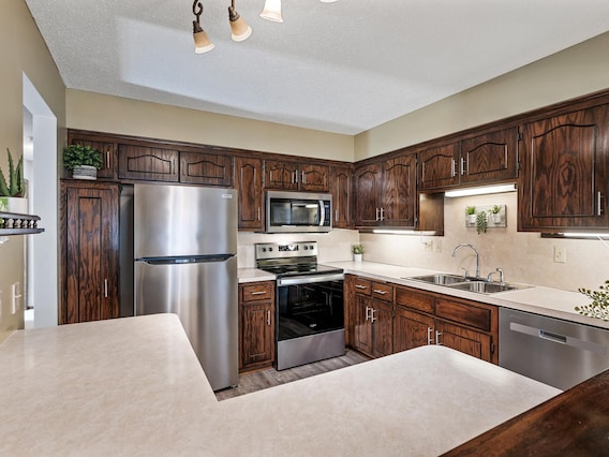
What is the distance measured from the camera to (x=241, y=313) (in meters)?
3.09

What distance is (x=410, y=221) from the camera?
3.30m

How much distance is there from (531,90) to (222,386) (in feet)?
10.8

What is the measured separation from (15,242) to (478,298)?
2628mm

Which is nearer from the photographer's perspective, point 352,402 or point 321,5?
point 352,402

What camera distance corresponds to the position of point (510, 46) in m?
2.10

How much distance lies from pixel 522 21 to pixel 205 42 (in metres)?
1.72

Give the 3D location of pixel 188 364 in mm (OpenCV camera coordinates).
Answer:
(-398, 466, 1175)

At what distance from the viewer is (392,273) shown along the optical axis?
3300 mm

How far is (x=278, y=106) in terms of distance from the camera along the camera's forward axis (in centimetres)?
321

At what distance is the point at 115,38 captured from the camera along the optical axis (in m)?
2.07

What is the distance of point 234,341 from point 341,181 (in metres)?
2.17

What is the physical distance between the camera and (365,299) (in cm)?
342

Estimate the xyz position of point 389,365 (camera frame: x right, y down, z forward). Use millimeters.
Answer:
(279, 446, 1097)

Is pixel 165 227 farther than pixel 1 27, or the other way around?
pixel 165 227

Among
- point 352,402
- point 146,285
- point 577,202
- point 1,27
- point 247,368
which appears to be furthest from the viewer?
point 247,368

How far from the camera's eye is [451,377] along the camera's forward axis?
1.00m

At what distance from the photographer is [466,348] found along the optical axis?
2.41 m

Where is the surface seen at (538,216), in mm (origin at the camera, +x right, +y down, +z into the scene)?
(1584, -83, 2241)

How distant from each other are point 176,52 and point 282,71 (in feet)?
2.34

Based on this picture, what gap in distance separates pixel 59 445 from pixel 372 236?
3762mm

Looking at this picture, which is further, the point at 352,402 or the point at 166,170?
the point at 166,170

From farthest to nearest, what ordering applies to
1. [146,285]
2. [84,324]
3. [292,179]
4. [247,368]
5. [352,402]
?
1. [292,179]
2. [247,368]
3. [146,285]
4. [84,324]
5. [352,402]
